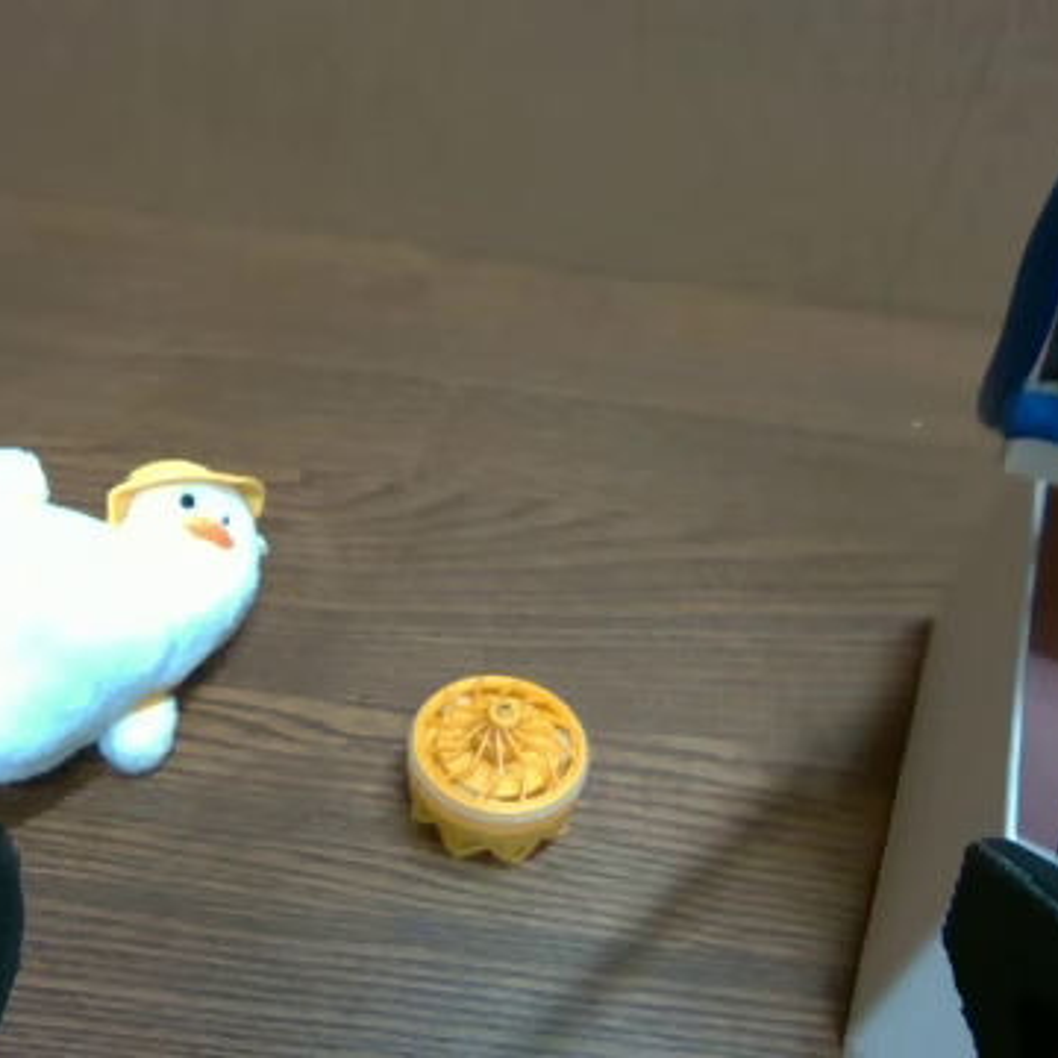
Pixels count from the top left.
* **the small yellow round toy located at [498, 736] aperture needed:** 0.05 metres.
* **the small yellow round toy located at [498, 736]–the duck located at [7, 621] distance:** 0.13 metres.
* **nearer of the duck located at [7, 621] and the small yellow round toy located at [498, 736]:** The duck.
